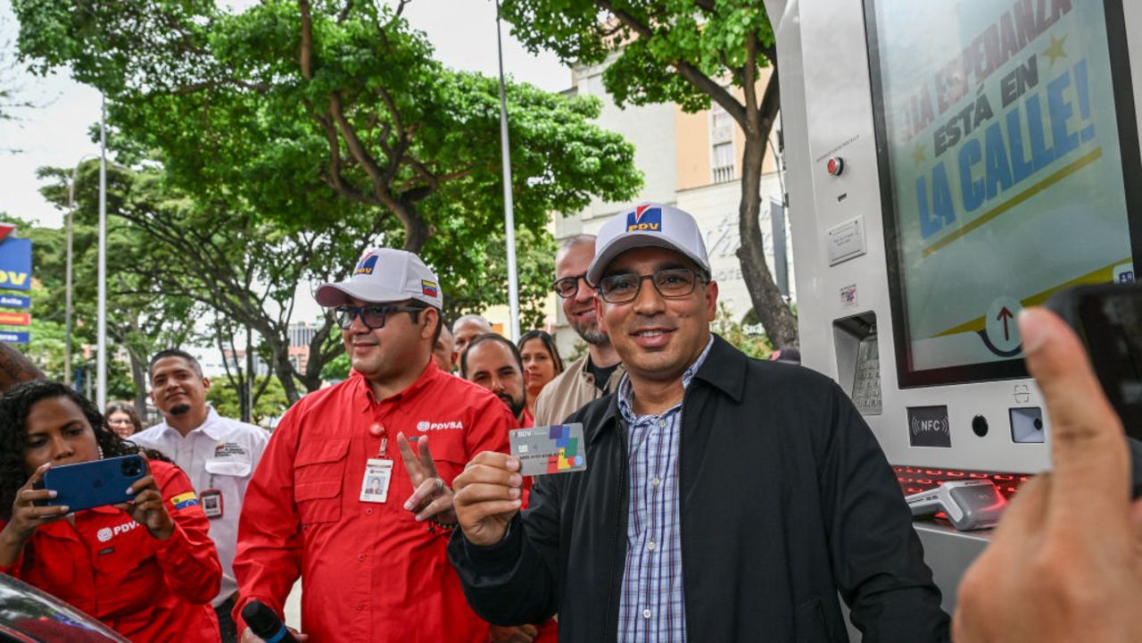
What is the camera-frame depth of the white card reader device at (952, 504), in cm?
188.4
